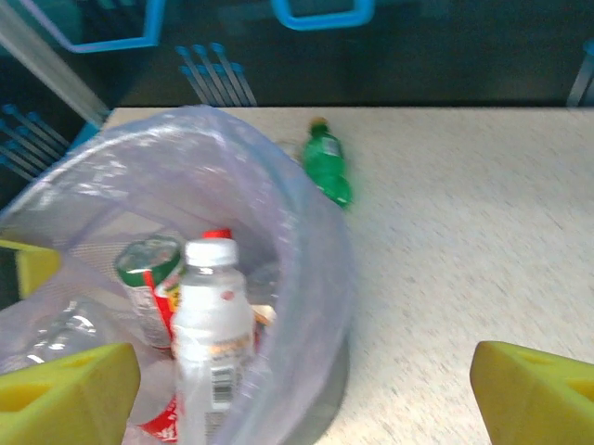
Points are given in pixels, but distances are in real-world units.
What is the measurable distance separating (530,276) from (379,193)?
21.0 centimetres

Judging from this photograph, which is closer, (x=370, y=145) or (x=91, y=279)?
(x=91, y=279)

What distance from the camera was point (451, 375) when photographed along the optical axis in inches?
15.01

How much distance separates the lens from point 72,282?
326mm

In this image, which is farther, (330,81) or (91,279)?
(330,81)

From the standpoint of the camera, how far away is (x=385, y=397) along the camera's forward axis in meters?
0.389

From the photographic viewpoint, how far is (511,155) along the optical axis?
48.2cm

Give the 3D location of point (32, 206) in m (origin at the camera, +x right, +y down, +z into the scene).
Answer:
(-0.212, -0.016, 0.287)

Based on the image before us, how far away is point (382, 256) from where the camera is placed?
18.42 inches

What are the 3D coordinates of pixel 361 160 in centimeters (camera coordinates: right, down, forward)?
(9.5, -9.9, 55.0)

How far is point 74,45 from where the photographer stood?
0.696 m

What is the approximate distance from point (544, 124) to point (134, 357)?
0.574 meters

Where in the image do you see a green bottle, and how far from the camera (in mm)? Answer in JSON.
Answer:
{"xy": [327, 167], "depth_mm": 494}

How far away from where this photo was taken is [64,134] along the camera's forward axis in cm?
80.7

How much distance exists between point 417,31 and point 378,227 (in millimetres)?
261

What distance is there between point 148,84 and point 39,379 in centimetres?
77.1

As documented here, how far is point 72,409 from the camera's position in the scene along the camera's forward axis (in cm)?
6.8

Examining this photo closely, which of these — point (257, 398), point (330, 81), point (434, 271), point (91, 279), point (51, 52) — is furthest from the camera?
point (51, 52)
